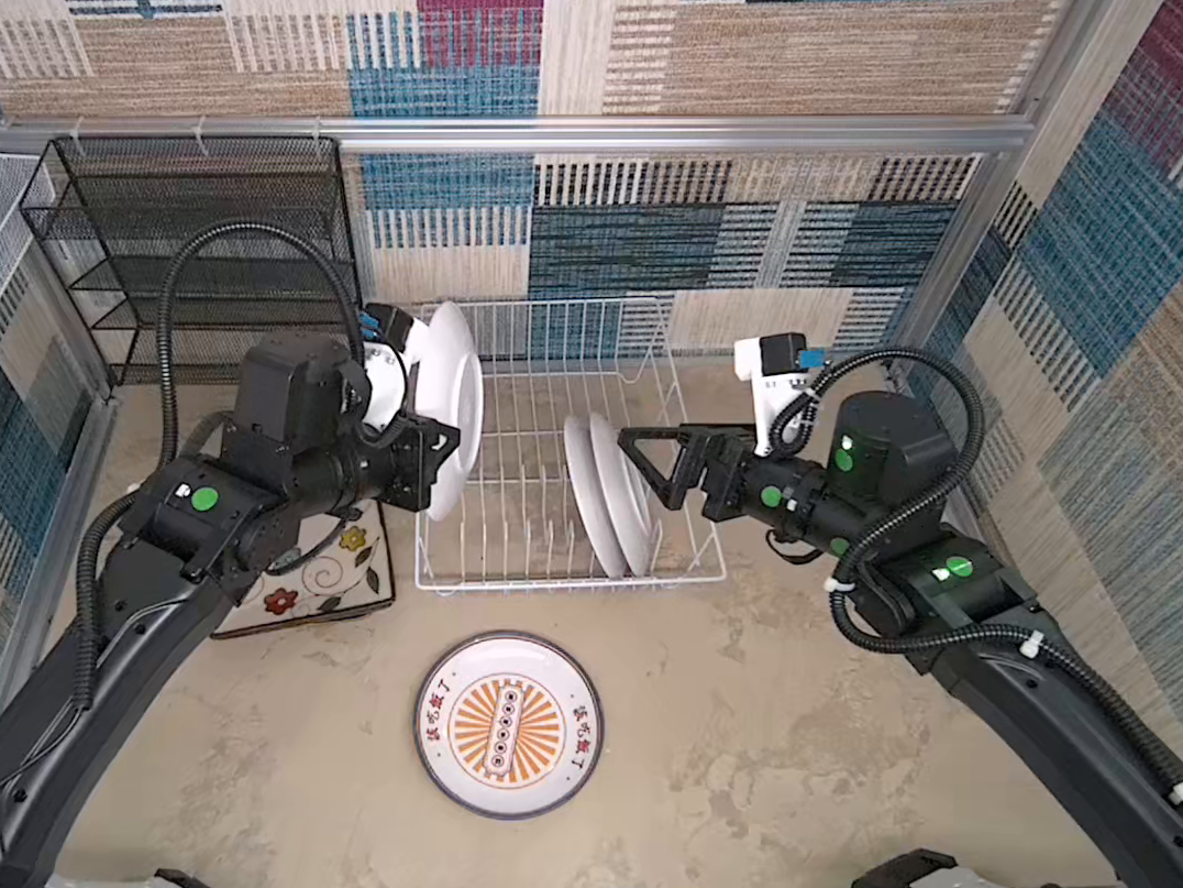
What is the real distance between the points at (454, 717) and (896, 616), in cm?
50.2
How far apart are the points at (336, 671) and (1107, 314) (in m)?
0.901
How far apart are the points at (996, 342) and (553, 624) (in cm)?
65.6
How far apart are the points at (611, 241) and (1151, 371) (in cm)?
59.6
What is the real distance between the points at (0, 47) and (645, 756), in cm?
101.3
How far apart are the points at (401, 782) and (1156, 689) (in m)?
0.749
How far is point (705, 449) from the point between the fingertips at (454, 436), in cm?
20.8
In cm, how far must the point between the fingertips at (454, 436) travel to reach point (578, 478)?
22.0
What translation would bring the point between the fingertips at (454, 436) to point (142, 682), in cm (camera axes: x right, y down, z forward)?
-16.5, 13.7, -25.3
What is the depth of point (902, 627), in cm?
52.6
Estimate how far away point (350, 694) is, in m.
0.926
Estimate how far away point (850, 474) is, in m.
0.556
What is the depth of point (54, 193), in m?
0.945
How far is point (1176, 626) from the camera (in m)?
0.790
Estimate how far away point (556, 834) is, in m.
0.828
